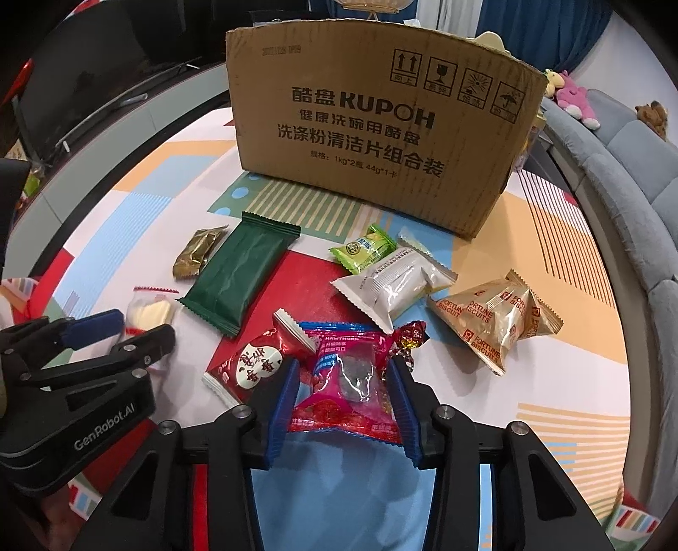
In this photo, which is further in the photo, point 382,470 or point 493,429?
point 382,470

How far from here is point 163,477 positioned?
0.042 meters

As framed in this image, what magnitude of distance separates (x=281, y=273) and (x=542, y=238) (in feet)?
0.862

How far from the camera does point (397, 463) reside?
115 mm

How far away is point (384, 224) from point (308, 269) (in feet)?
0.241

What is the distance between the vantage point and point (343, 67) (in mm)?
119

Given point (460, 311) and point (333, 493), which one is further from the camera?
point (460, 311)

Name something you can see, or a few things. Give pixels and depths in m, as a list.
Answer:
- fortune biscuit packet (495,319): 0.127 m
- dark green packet (239,276): 0.162 m
- red packet (254,364): 0.122 m
- brown cardboard box (373,126): 0.150 m
- white packet (393,281): 0.144 m
- light green packet (364,251): 0.171 m

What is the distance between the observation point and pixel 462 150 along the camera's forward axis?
138 mm

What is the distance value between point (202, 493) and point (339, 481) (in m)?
0.077

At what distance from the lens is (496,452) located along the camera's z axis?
0.197 ft

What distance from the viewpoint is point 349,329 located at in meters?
0.134

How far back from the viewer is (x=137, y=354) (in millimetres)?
95

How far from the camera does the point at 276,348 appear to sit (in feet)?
0.419

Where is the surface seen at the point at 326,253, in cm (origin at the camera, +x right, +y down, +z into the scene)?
(-1.2, -2.7, 18.5)

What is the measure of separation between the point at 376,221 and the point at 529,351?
156 millimetres

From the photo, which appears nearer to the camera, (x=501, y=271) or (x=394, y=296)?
(x=394, y=296)

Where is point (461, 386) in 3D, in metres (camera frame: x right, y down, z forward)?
(0.071, 0.057, 0.139)
